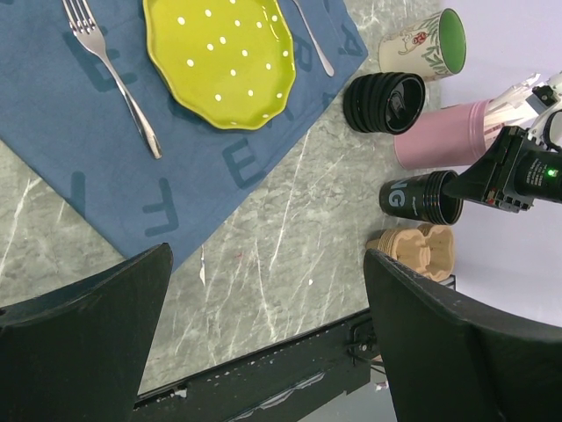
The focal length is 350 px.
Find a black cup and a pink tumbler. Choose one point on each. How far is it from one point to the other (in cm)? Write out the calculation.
Black cup: pixel (414, 198), depth ≈ 54.9 cm
Pink tumbler: pixel (445, 138), depth ≈ 58.2 cm
Gap across the image ≈ 12.2 cm
Depth gap = 58.2 − 54.9 = 3.3 cm
Total distance = √(gap across the image² + depth gap²) = √(12.2² + 3.3²) = 12.6 cm
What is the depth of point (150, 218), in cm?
35.2
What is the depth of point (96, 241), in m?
0.33
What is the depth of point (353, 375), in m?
0.58
